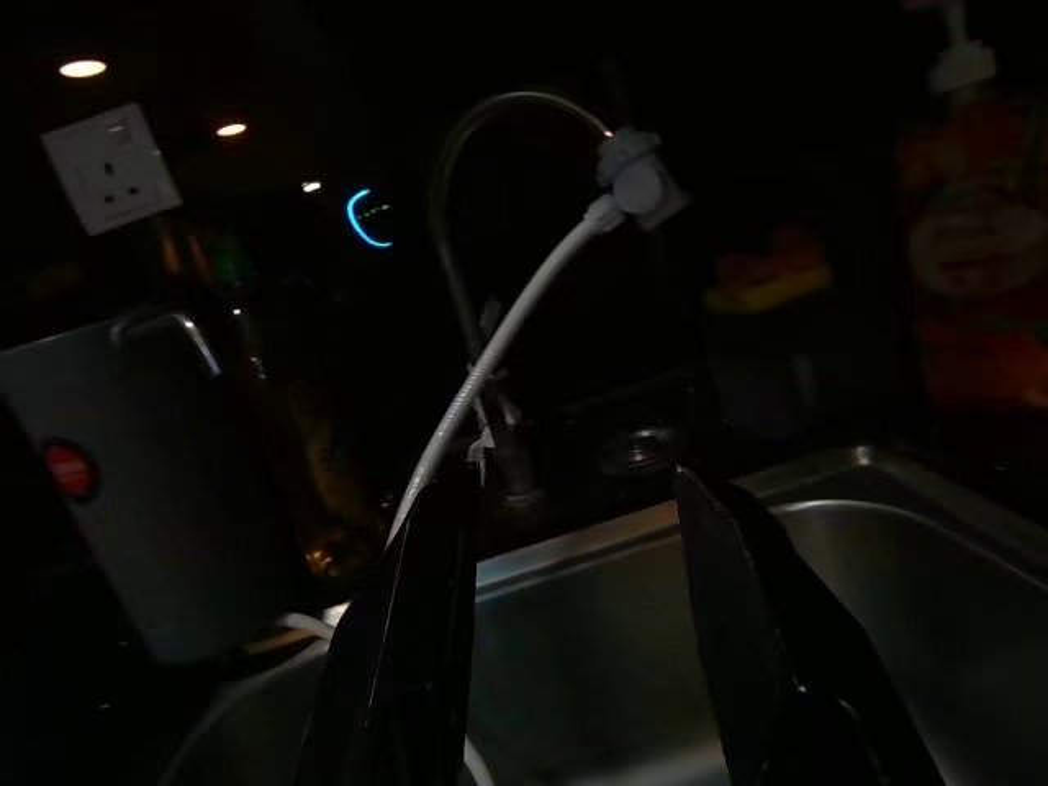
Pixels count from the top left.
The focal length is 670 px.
Looking through the camera, the faucet at pixel (441,239) is about 0.465 metres away.
Looking through the camera, the wall socket at pixel (113,169) is about 0.492 metres away.
Looking through the camera, the white hose at pixel (508,326) is about 0.391 metres away.
A gripper closing on the wall socket at pixel (113,169) needs an opening of about 0.079 metres.
